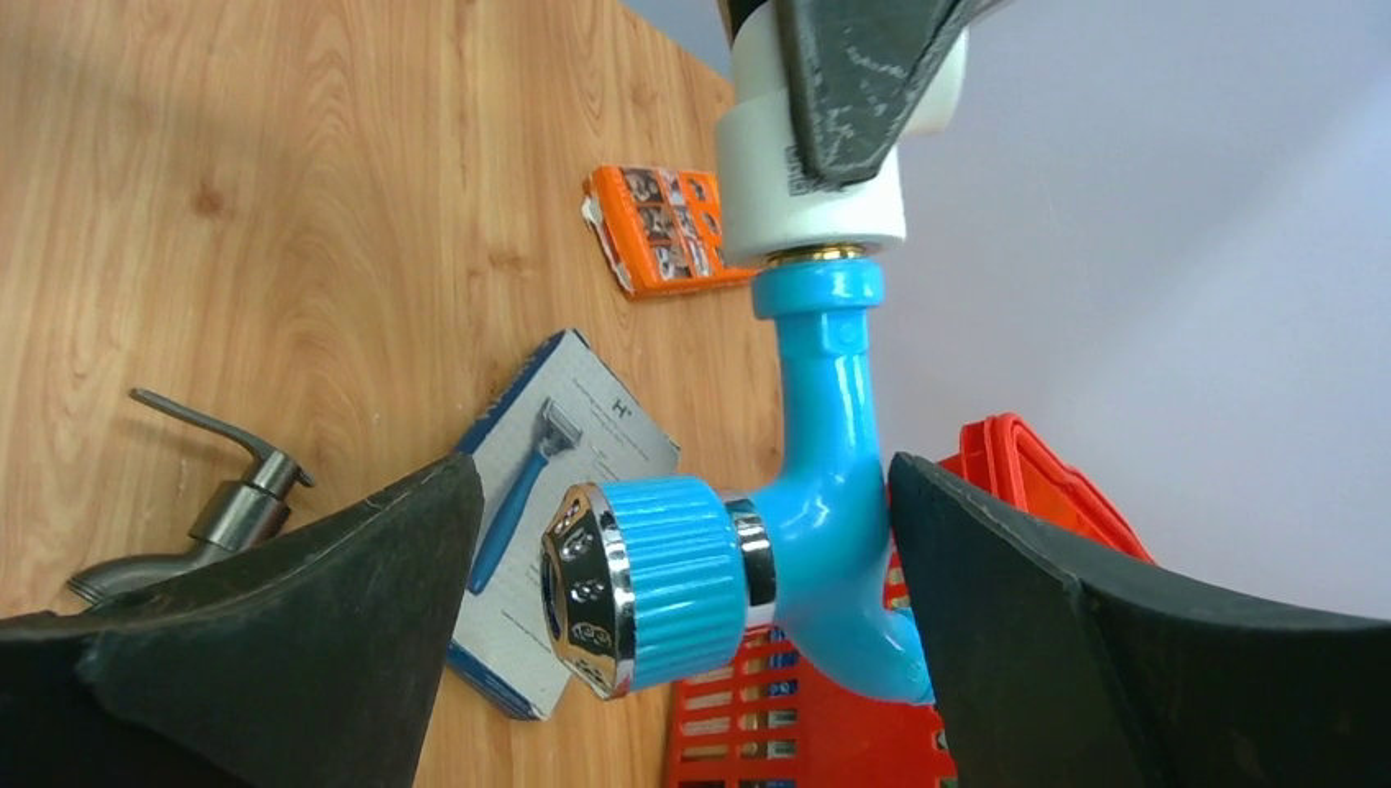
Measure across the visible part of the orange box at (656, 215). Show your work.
True span ≈ 10.5 cm
Opposite edges: (636, 168), (689, 291)
Apparent span = √((689 - 636)² + (291 - 168)²) = 134 px
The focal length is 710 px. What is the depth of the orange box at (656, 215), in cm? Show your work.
Distance from the camera = focal length · true span / apparent span = 710 · 10.5 / 134 = 55.6 cm
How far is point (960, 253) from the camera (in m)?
0.729
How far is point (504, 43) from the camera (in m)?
0.518
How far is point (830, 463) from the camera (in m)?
0.137
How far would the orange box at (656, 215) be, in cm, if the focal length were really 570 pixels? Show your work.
Distance from the camera = focal length · true span / apparent span = 570 · 10.5 / 134 = 44.7 cm
